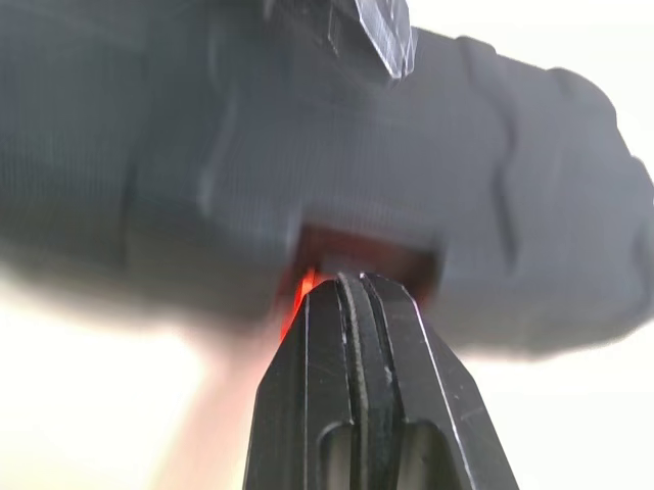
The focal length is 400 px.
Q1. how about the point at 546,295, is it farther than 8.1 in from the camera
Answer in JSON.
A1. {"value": false}

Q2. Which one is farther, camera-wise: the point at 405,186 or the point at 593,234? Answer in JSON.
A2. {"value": "point at 593,234"}

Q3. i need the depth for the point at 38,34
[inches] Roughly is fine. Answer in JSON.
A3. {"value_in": 4}

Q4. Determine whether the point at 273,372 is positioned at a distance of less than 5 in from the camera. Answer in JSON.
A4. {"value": true}

